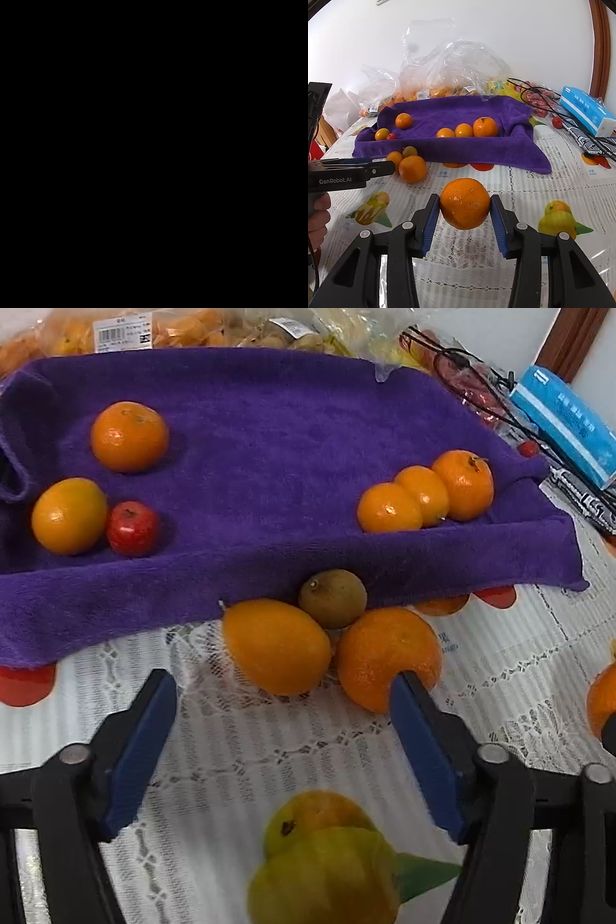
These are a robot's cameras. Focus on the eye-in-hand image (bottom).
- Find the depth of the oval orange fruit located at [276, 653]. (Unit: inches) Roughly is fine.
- 5 in
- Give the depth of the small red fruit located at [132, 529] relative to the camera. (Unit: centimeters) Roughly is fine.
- 15 cm
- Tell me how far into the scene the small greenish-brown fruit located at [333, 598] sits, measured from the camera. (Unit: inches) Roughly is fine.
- 6 in
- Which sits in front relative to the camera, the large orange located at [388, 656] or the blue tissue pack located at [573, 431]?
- the large orange
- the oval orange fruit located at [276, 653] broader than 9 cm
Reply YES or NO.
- NO
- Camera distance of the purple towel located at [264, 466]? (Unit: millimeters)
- 224 mm
